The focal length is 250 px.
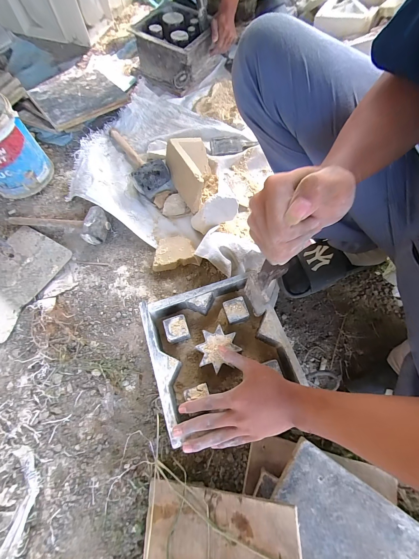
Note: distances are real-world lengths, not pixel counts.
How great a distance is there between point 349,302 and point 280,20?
52.8cm

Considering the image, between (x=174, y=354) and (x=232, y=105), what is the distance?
2.829ft

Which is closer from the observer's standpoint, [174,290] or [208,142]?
[174,290]

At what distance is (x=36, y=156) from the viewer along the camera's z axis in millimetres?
665

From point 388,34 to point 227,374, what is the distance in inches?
19.70

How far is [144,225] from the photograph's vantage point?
26.33 inches

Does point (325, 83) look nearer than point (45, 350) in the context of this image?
Yes

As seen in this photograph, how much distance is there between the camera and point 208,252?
1.810 ft

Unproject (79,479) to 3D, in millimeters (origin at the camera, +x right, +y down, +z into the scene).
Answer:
(-243, 372, 456)

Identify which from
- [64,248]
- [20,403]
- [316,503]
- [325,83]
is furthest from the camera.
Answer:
[64,248]

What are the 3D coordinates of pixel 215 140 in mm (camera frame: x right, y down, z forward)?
(18, -440, 774)

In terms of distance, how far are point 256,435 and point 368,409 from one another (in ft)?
0.54

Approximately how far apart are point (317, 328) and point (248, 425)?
0.31 m

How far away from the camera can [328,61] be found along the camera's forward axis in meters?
0.34

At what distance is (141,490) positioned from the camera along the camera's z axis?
44.0cm

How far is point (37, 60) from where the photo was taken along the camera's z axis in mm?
924

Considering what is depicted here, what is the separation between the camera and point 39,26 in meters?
0.91

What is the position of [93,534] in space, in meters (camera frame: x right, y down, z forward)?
(-0.201, 0.442, 0.425)

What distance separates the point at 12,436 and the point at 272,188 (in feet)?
2.10

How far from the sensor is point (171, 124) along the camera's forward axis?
0.80 metres

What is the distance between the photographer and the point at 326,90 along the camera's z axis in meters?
0.34

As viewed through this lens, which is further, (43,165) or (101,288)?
(43,165)

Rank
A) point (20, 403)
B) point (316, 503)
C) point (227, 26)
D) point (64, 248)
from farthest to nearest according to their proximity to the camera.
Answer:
point (227, 26) → point (64, 248) → point (20, 403) → point (316, 503)
